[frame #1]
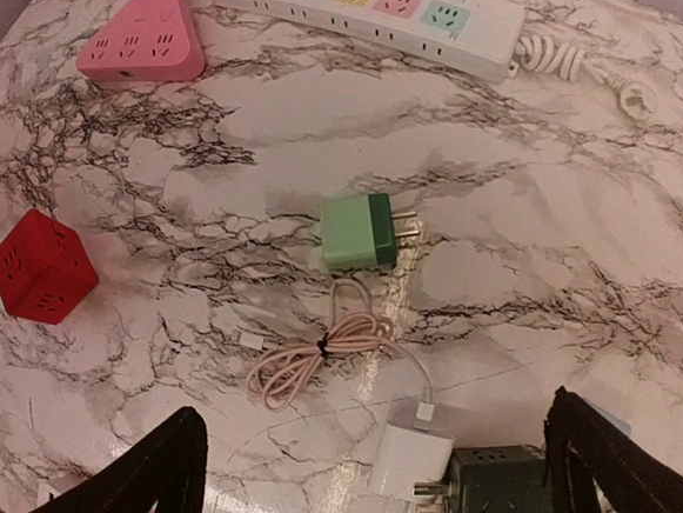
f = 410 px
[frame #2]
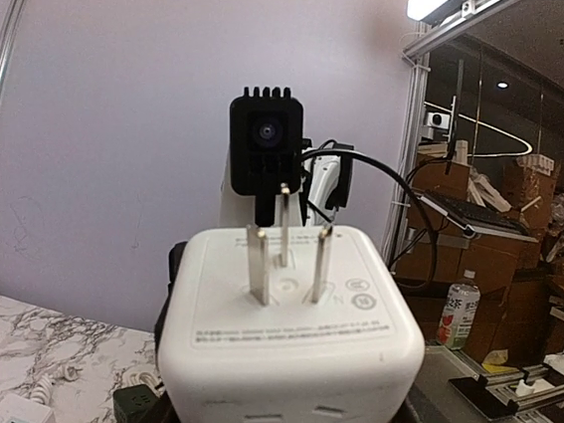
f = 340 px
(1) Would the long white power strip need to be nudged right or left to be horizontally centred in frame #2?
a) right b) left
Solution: a
